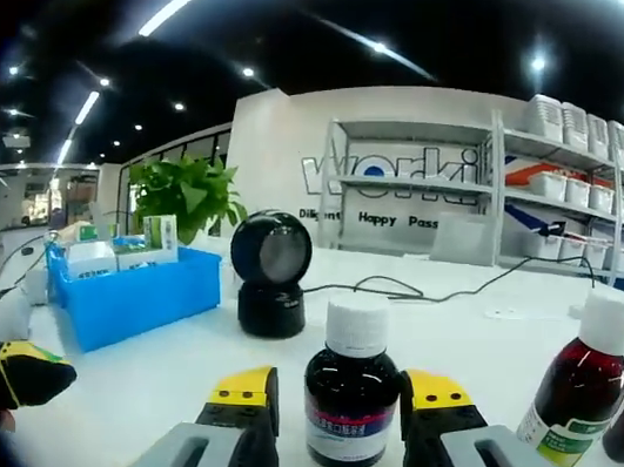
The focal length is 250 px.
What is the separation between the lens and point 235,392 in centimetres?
7.5

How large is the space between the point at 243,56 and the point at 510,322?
3378 mm

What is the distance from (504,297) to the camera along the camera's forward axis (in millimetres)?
395

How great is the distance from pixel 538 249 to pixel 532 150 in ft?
3.392

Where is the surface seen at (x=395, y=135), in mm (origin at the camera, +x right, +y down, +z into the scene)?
(827, -1031, 2326)

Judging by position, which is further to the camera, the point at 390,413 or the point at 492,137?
the point at 492,137

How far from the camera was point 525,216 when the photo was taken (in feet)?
5.888

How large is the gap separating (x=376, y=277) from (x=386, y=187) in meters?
2.108

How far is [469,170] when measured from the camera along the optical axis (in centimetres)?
216.7

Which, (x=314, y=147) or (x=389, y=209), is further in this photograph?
(x=314, y=147)

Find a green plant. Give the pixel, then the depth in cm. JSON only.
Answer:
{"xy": [189, 194], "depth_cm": 49.3}

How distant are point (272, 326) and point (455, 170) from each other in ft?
8.580

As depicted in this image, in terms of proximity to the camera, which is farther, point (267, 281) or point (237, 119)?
point (237, 119)

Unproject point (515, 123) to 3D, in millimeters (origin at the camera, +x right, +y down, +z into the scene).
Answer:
(2157, -1298, 1856)

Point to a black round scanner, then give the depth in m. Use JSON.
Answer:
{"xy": [270, 275], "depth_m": 0.252}

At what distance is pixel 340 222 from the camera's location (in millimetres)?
2653

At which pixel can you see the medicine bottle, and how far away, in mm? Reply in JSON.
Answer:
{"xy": [351, 386], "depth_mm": 86}

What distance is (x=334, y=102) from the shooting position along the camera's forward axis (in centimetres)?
275.8

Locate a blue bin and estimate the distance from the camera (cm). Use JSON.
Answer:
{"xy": [138, 298], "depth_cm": 21.7}

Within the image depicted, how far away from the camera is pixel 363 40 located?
78.38 inches

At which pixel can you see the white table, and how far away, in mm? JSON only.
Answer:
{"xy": [161, 374], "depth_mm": 159}

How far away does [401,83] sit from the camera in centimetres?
238.3
